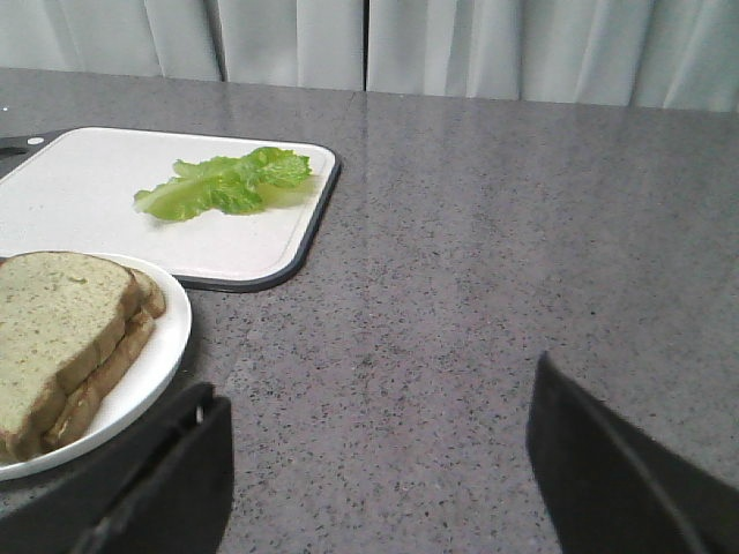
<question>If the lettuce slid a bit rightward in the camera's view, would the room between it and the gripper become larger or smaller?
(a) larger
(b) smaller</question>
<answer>(b)</answer>
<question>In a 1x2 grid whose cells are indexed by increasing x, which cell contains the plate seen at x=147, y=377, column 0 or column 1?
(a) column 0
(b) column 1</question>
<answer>(a)</answer>
